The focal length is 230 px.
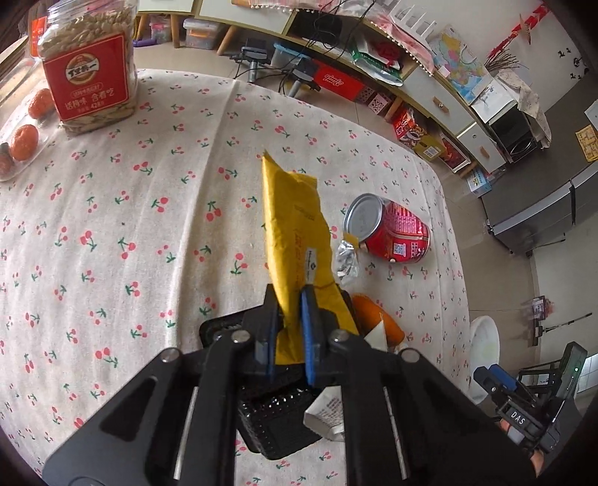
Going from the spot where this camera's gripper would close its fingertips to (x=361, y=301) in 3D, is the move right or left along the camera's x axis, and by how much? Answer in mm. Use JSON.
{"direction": "right", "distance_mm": 62}

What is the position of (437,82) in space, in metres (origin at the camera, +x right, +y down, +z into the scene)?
(0.667, -0.686, 0.704)

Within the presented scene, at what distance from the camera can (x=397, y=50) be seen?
697 mm

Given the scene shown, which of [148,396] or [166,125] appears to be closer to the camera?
[148,396]

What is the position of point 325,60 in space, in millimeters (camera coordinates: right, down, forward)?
(158, -763, 783)

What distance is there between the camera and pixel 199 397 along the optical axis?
0.048 metres

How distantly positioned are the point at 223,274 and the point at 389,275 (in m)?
0.168

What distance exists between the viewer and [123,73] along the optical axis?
0.403 ft

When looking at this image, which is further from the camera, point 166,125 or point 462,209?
point 462,209

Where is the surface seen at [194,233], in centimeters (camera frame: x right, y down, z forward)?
(-7.0, -0.1, 16.0)

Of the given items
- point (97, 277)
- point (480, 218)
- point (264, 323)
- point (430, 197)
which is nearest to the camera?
point (264, 323)

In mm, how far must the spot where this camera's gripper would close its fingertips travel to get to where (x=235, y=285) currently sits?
52

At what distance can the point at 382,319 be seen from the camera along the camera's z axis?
0.568 feet

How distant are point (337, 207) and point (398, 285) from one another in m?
0.108

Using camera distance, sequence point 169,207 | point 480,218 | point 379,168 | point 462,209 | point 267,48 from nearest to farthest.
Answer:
point 169,207 < point 379,168 < point 267,48 < point 462,209 < point 480,218

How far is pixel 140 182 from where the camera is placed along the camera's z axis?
156mm

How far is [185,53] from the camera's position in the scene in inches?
27.64

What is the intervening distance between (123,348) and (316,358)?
13.2 cm

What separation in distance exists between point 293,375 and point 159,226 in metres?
0.139

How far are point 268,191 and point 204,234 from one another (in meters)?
0.080

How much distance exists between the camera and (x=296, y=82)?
28.82 inches

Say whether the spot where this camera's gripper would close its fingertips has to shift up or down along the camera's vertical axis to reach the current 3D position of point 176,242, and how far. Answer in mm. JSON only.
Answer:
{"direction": "up", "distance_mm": 30}

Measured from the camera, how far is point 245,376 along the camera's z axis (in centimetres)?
6.5

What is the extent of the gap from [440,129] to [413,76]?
1.456 ft

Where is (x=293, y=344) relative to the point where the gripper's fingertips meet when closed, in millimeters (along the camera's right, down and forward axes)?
(2, 19, -26)

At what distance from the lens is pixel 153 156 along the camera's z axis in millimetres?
168
